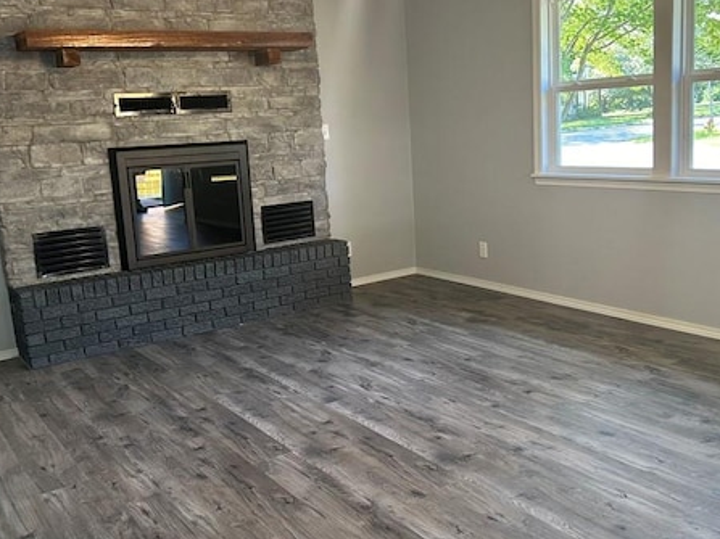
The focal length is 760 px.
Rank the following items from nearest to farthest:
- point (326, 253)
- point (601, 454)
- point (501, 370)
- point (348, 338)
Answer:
1. point (601, 454)
2. point (501, 370)
3. point (348, 338)
4. point (326, 253)

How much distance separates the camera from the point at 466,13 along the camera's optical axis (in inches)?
212

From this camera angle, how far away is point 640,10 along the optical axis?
4334 millimetres

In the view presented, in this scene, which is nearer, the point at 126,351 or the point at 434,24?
the point at 126,351

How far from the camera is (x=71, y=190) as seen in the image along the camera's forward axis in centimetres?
460

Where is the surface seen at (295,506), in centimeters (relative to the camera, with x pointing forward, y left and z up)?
(266, 22, -82)

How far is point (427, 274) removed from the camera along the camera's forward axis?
6.21 metres

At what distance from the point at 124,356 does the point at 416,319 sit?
181 centimetres

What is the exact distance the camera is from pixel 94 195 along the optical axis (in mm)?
4676

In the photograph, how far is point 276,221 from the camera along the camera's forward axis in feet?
17.8

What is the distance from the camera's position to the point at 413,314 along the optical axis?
5.06 metres

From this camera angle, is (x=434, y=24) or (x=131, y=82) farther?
(x=434, y=24)

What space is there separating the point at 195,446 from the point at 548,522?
1.49m

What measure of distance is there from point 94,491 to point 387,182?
12.3 ft

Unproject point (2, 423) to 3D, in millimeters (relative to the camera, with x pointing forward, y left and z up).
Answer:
(3582, 1661, -718)

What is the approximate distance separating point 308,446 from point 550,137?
9.49 ft

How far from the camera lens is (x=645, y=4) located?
4.30 metres

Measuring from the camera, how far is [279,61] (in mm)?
5214

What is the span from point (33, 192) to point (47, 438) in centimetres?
172

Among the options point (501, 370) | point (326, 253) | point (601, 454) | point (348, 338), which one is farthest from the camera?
point (326, 253)

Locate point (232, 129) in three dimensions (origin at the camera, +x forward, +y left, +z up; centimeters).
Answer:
(514, 86, 95)

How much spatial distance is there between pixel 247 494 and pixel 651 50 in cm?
330
